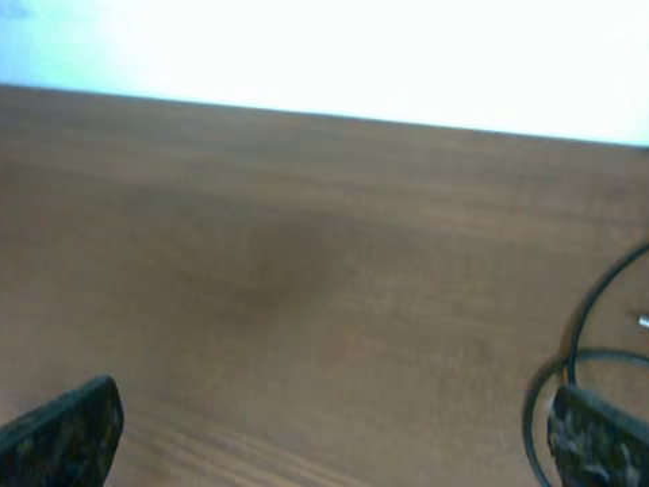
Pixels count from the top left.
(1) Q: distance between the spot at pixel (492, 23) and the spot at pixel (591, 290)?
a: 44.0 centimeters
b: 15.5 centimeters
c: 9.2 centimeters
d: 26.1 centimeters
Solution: d
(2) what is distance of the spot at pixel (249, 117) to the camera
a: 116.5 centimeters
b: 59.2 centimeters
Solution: b
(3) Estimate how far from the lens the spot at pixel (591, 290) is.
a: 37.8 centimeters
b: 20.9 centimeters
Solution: a
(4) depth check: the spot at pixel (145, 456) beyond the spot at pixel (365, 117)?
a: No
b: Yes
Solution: a
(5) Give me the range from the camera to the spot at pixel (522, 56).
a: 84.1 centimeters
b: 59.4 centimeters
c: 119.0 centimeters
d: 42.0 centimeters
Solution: d
